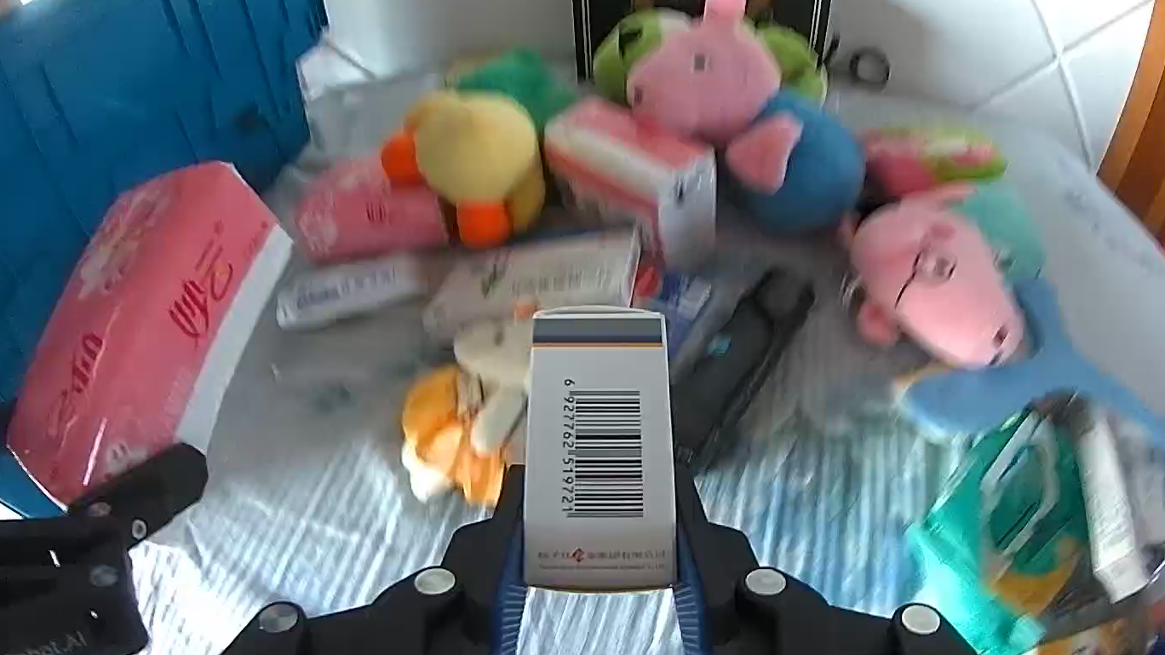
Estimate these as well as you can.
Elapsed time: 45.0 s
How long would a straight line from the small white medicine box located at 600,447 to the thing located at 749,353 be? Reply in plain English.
I get 17 cm.
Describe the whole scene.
A black gripper holds a small white box with a barcode above a surface covered in a pale, striped sheet. Around it are plush toys, including pink pig characters and a yellow one with orange feet, along with pink tissue packs and several boxes. A blue panel stands on the left and white tiles are visible at the back.
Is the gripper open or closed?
The gripper is closed around an object.
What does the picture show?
It shows a robot-style gripper holding a small white box over a surface cluttered with plush toys, tissue packs and boxes.
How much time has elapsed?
The elapsed time is 45.0 s.
